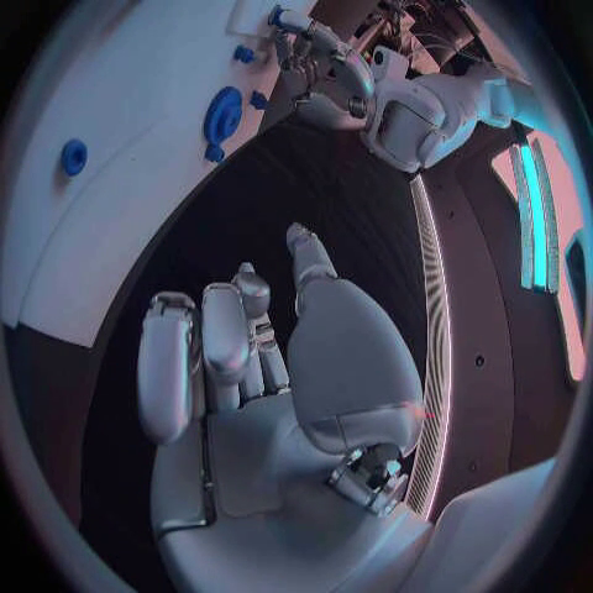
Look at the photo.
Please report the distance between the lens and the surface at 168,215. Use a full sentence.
The distance from the camera to the surface at 168,215 comes out to 16.9 cm.
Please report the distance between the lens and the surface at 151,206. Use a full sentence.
The distance from the camera to the surface at 151,206 comes out to 12.7 cm.
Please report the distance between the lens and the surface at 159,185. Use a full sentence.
The distance from the camera to the surface at 159,185 comes out to 12.4 cm.
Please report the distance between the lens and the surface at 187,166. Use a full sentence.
The distance from the camera to the surface at 187,166 comes out to 15.1 cm.
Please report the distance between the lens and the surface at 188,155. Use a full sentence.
The distance from the camera to the surface at 188,155 comes out to 14.0 cm.
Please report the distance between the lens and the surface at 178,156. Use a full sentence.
The distance from the camera to the surface at 178,156 comes out to 12.6 cm.
